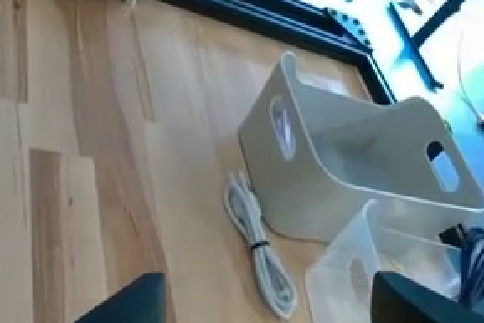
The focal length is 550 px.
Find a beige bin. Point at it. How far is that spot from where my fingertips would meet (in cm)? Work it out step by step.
Where the fingertips would meet: at (279, 291), depth ≈ 10.9 cm
Beige bin: at (340, 151), depth ≈ 54.7 cm
Ahead = object depth - fingertip depth = 54.7 - 10.9 = 43.8 cm
Right of the fingertips ≈ 10.4 cm
Down from the fingertips ≈ -6.6 cm
Distance = √(ahead² + right² + down²) = √(43.8² + 10.4² + (-6.6)²) = 45.5 cm
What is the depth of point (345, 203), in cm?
39.7
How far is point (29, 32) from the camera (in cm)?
42.5
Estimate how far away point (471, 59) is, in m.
3.594
